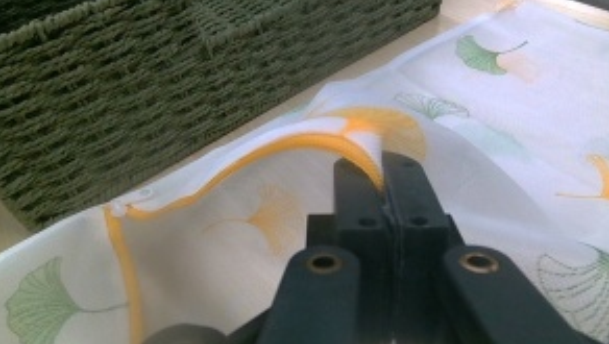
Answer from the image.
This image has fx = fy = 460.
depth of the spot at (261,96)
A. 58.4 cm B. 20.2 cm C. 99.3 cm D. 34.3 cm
D
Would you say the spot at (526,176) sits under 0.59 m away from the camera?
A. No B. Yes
B
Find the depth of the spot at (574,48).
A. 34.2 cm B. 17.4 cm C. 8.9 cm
A
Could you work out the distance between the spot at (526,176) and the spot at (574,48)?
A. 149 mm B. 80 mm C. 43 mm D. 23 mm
A
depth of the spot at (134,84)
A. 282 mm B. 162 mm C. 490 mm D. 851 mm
A
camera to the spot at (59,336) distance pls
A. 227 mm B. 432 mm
A
